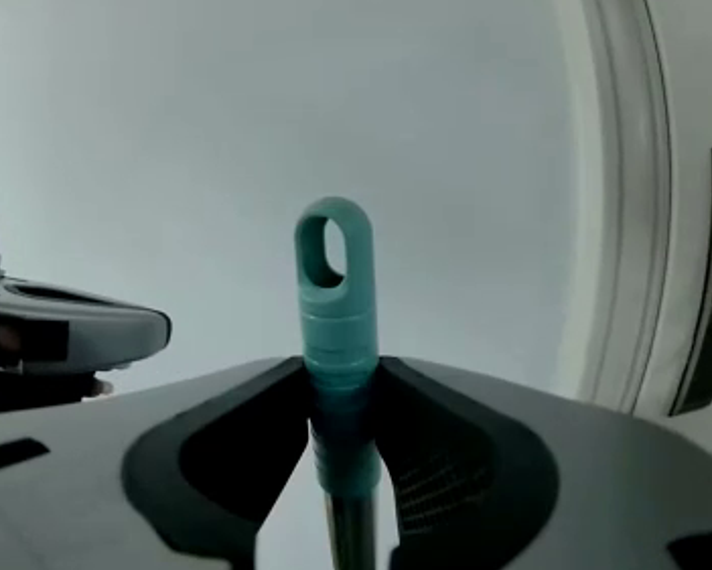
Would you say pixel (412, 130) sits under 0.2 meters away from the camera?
no

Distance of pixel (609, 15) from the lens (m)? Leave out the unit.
0.168

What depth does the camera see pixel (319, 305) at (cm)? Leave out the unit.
9.9

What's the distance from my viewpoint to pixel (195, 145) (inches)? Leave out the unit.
13.4

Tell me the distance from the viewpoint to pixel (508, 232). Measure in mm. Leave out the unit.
292

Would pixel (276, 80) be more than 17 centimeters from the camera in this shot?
yes

